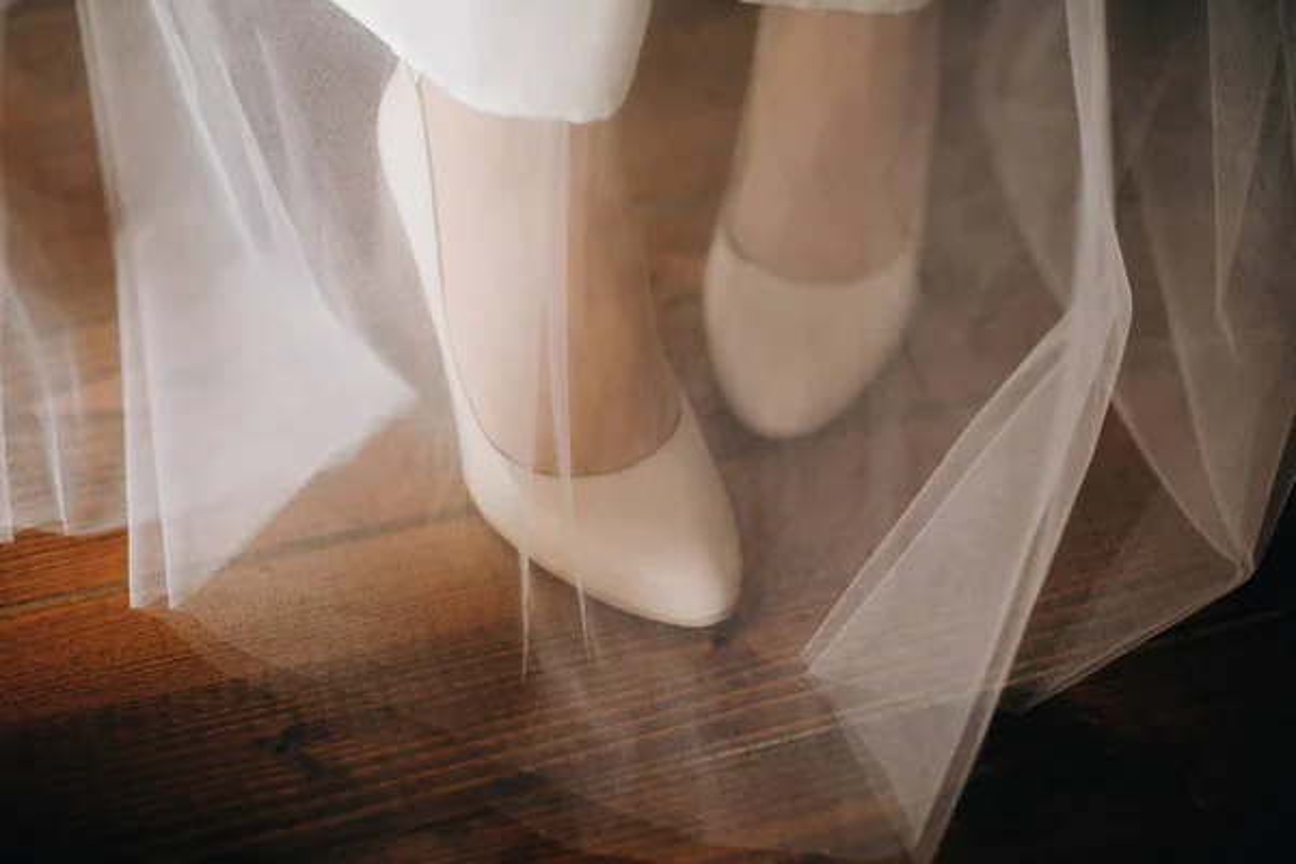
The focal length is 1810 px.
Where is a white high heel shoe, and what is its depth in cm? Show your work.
Location: (621, 510)
Edges: (379, 122), (694, 623)
Apparent size = √((694 − 379)² + (623 − 122)²) = 592 px
Real size ≈ 21.0 cm
Depth = focal length × real size ÷ apparent size = 1810 × 21.0 ÷ 592 = 64.2 cm
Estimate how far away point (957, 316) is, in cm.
62.7
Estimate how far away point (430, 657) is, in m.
0.65
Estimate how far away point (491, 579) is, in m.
0.66
